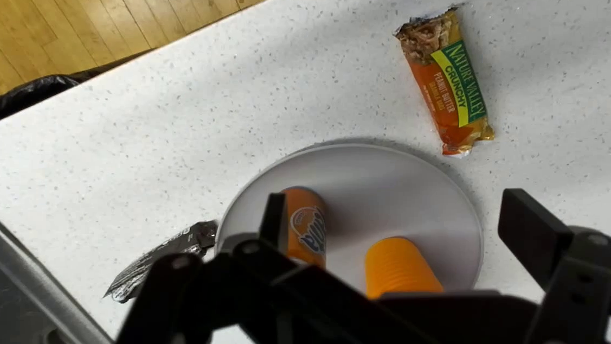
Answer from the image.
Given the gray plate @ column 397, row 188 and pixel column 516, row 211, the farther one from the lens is the gray plate @ column 397, row 188.
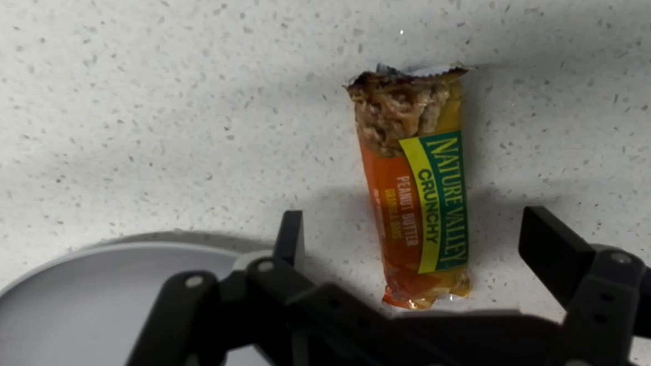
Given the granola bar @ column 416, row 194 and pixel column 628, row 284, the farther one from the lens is the granola bar @ column 416, row 194.
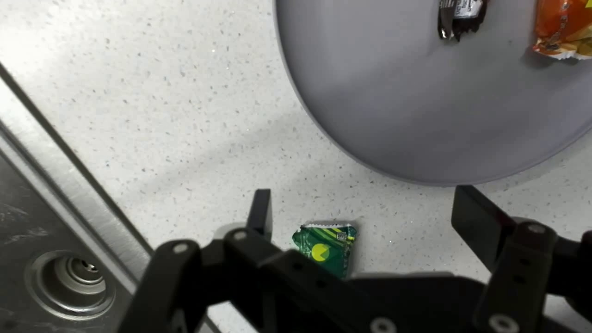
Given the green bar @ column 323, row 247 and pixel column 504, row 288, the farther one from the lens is the green bar @ column 323, row 247.
